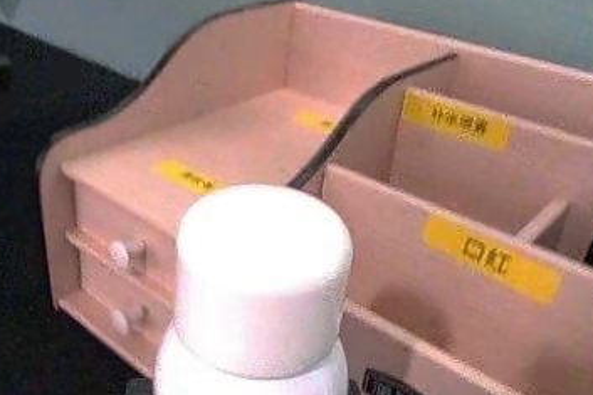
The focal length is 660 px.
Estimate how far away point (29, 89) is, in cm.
63.6
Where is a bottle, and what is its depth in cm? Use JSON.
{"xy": [251, 363], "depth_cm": 11.8}
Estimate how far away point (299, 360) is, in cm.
12.0
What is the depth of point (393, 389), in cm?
21.2
